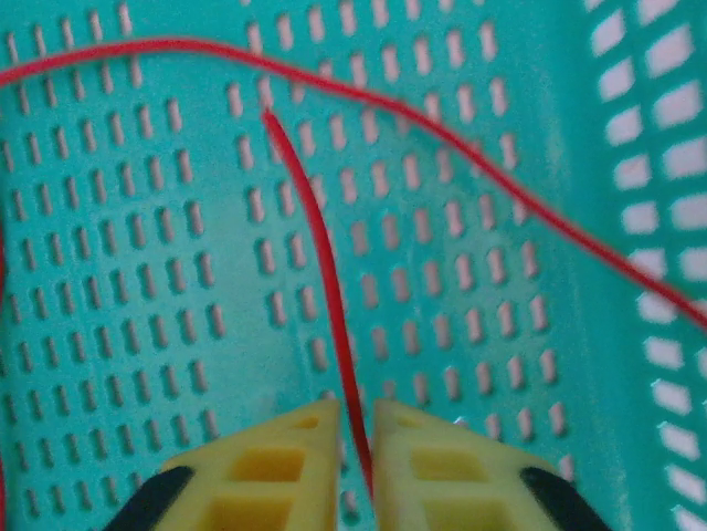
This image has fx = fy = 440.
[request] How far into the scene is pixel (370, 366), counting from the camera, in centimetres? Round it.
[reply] 12 centimetres
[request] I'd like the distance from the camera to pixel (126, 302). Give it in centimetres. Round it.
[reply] 13 centimetres
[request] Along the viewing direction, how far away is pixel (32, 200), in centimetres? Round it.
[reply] 13 centimetres
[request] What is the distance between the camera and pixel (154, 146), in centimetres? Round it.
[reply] 13 centimetres
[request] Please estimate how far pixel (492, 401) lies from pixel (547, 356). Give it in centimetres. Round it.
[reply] 2 centimetres
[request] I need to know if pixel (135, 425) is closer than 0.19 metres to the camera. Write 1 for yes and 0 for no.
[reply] 1
